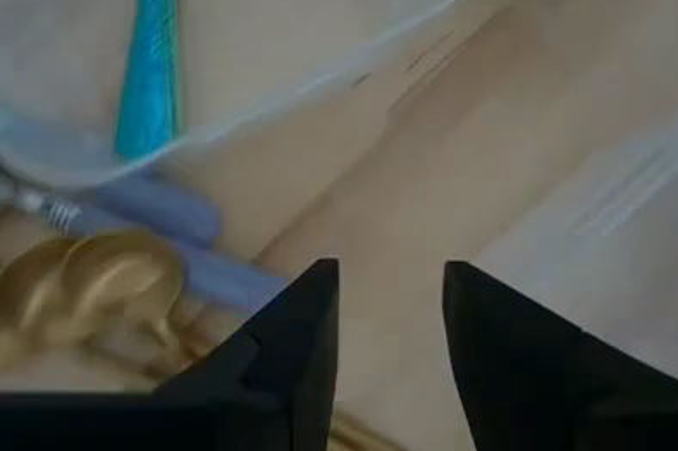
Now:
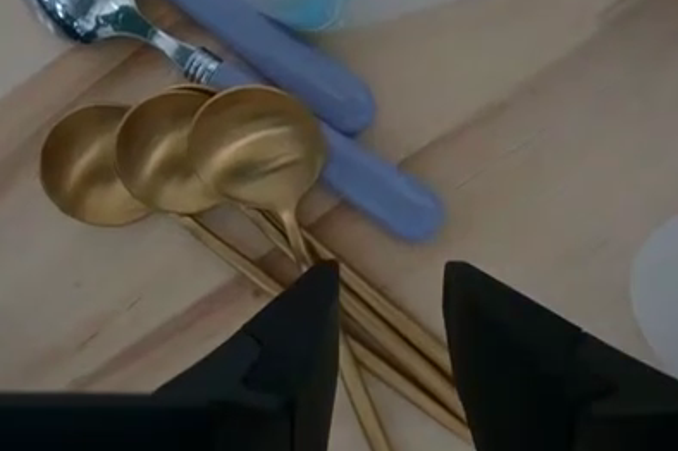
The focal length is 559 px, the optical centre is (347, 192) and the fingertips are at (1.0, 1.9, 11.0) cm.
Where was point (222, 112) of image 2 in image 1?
[87, 253]
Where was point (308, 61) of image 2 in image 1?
[157, 193]
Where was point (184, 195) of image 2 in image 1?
[67, 327]
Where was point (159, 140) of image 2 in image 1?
[34, 287]
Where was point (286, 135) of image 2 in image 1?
[147, 260]
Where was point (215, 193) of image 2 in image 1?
[94, 320]
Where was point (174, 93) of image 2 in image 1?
[40, 247]
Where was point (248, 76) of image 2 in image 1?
[105, 213]
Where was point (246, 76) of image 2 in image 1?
[103, 213]
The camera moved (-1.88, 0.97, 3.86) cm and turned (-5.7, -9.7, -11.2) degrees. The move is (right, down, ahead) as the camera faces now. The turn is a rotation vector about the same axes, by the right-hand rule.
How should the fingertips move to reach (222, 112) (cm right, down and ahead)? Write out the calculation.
In image 1: (87, 253)
Lens distortion: small
With the camera's turn undone = (87, 253) rotated by (5.7, 9.7, 11.2) degrees = (193, 156)
Parallax in y = 156 - 112 = 44 px
Pixels from centre = 156 - 192 = -36 px
Depth = (focal length × move down - pixels from centre × move ahead) / parallax = (559 × 0.97 - (-36) × 3.86) / 44 = (542.23 - (-138.96)) / 44 = 681.19 / 44 = 15.5 cm
Right of the camera = (x - centre x) × depth / focal length = (222 - 347) × 15.5 / 559 = -3.5 cm
Down from the camera = (y - centre y) × depth / focal length = (112 - 192) × 15.5 / 559 = -2.2 cm
From the fingertips = (right, down, depth) - fingertips = (-3.5, -2.2, 15.5) - (1.0, 1.9, 11.0) = (-4.5, -4.1, 4.5) cm
Would closing now pinch that exact spot? no
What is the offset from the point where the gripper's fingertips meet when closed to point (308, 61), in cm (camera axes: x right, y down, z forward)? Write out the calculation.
In image 1: (157, 193)
Lens distortion: small
With the camera's turn undone = (157, 193) rotated by (5.7, 9.7, 11.2) degrees = (265, 112)
Parallax in y = 112 - 61 = 51 px
Pixels from centre = 112 - 192 = -80 px
Depth = (focal length × move down - pixels from centre × move ahead) / parallax = (559 × 0.97 - (-80) × 3.86) / 51 = (542.23 - (-308.8)) / 51 = 851.03 / 51 = 16.7 cm
Right of the camera = (x - centre x) × depth / focal length = (308 - 347) × 16.7 / 559 = -1.2 cm
Down from the camera = (y - centre y) × depth / focal length = (61 - 192) × 16.7 / 559 = -3.9 cm
From the fingertips = (right, down, depth) - fingertips = (-1.2, -3.9, 16.7) - (1.0, 1.9, 11.0) = (-2.2, -5.8, 5.7) cm
Would closing now pinch that exact spot? no
